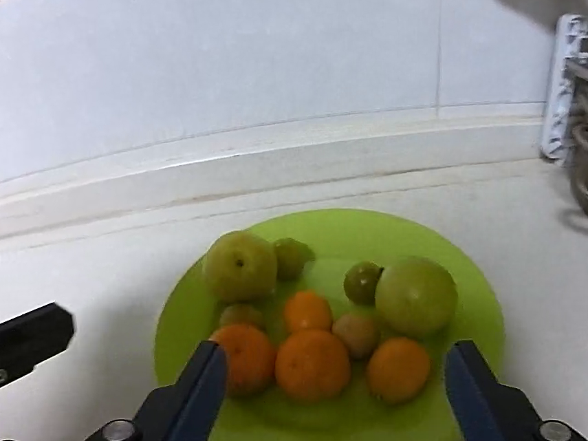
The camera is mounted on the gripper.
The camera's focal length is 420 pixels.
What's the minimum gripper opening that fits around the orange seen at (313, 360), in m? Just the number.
0.040
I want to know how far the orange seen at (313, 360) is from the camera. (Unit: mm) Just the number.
216
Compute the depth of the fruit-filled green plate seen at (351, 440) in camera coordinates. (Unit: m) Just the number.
0.204
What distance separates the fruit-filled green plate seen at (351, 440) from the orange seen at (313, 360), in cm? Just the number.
4.8
